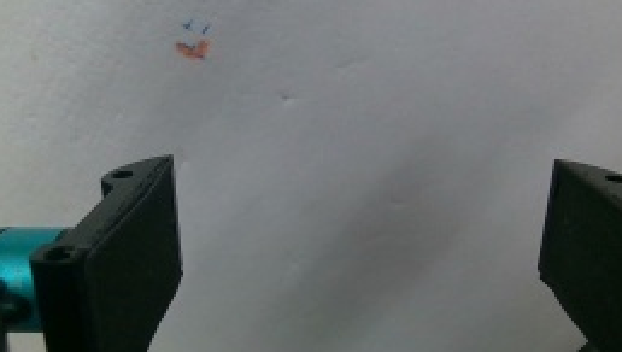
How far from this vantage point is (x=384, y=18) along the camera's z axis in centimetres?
13.9

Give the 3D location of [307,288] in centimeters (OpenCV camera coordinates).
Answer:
(-0.1, 3.5, 16.4)

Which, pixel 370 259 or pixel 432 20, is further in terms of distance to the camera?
pixel 370 259

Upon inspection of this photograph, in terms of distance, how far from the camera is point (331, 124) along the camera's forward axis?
14.9 cm

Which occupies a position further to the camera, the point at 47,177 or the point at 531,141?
the point at 47,177

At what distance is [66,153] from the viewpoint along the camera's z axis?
0.161 m

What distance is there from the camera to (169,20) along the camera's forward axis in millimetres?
146

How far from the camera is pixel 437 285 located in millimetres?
159

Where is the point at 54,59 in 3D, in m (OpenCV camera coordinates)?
(-0.077, -0.035, 0.153)

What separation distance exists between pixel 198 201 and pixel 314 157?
3.9 centimetres

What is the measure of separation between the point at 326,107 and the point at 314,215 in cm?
3.3

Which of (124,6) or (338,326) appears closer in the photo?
(124,6)

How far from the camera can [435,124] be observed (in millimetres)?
145

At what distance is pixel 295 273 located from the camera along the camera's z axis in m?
0.163

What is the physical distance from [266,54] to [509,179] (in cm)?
7.7

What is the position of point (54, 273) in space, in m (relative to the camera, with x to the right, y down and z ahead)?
(-0.033, 0.013, 0.067)

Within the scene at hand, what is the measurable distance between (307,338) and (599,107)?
0.110 m

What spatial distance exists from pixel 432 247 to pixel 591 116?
5.6 cm

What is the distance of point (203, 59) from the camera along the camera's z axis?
0.148 metres

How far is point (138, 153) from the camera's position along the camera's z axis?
15.8 cm
